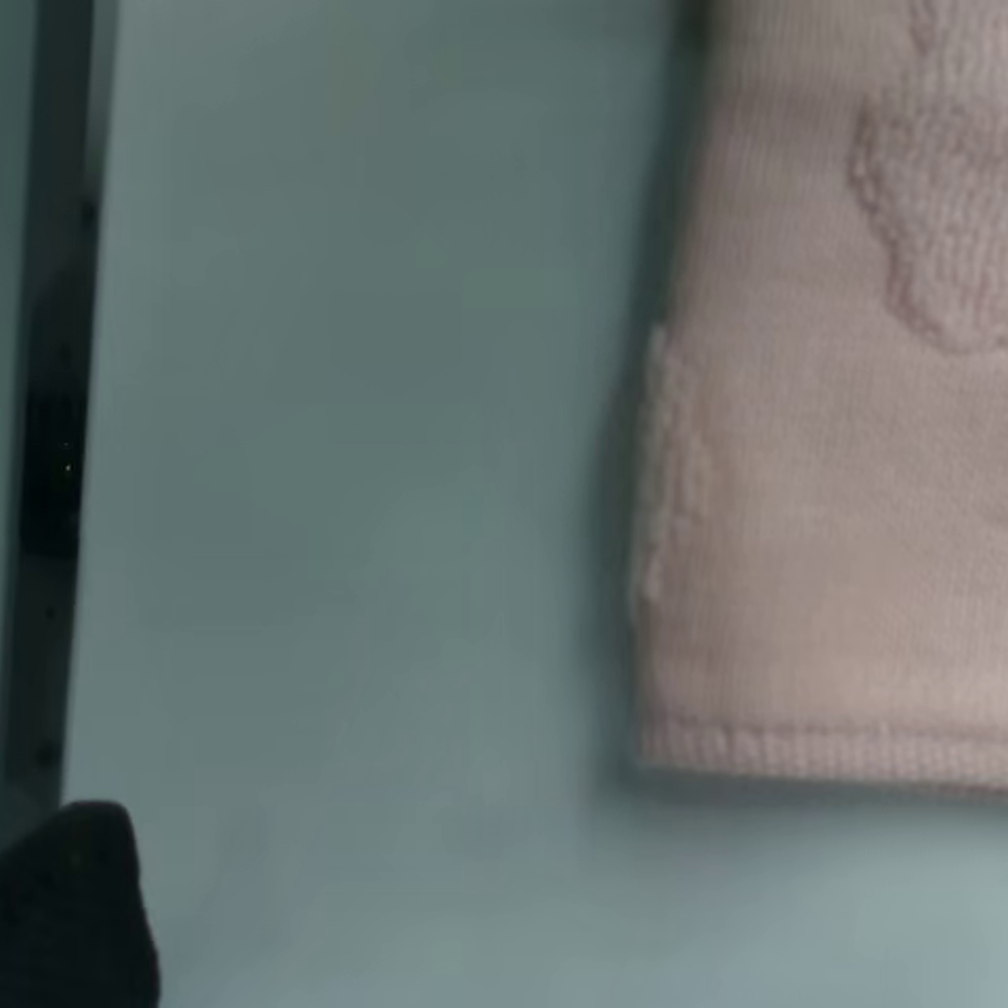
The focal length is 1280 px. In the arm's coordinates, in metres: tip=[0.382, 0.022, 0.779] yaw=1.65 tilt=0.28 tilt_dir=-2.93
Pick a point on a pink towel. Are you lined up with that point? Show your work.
Pink towel: pixel (954, 509)
Spot straight below the gripper: (622, 708)
Gap right in the picture ≈ 0.041 m
Gap up in the picture ≈ 0.025 m
Picture right, in the arm's axes = (cos(yaw), sin(yaw)) = (cos(1.65), sin(1.65)) = (-0.079, 0.997)
Picture up, in the arm's axes = (-sin(yaw), cos(yaw)) = (-0.997, -0.079)
Move = gap right × picture right + gap up × picture up = 0.041 × (-0.079, 0.997) + 0.025 × (-0.997, -0.079) = (-0.028, 0.039) m
New position = tip + move = (0.382, 0.022) + (-0.028, 0.039) = (0.354, 0.061) m
Length of the move = √((-0.028)² + 0.039²) = 0.048 m
Lined up (within 0.02 m)? 0.048 ≥ 0.02, so no
